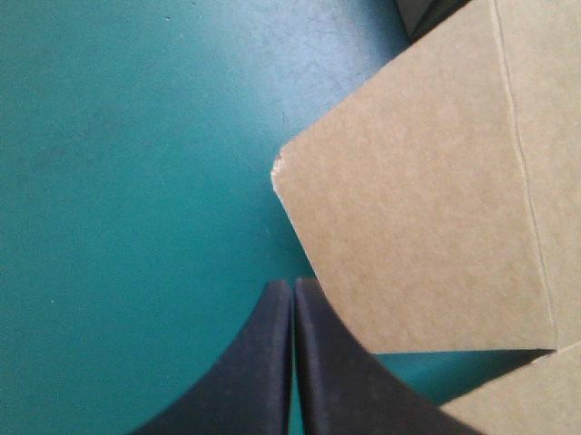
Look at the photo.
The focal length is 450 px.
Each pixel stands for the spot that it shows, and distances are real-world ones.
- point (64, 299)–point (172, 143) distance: 11.7 cm
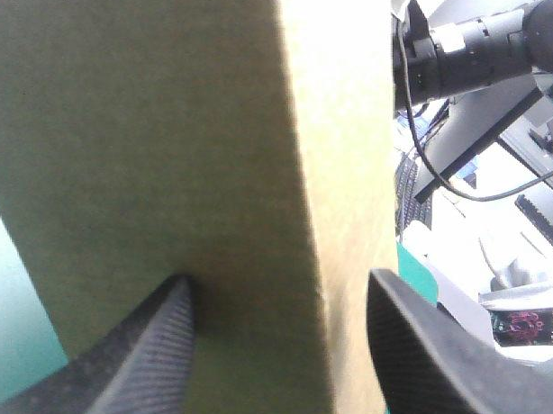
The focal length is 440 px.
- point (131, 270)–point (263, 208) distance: 5.2 cm
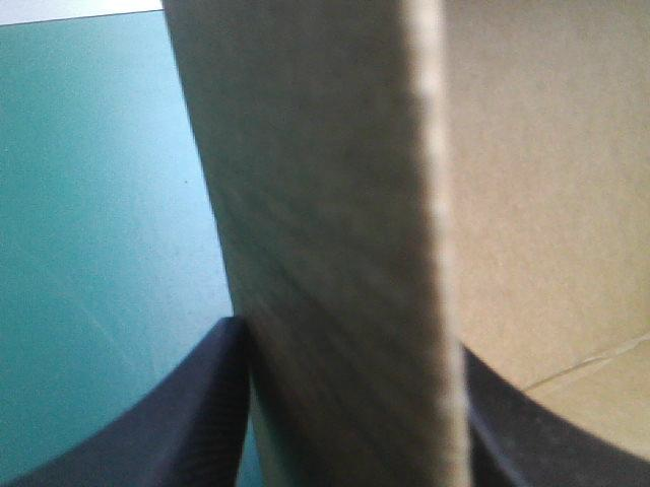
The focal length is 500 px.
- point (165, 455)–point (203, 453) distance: 1.5 cm
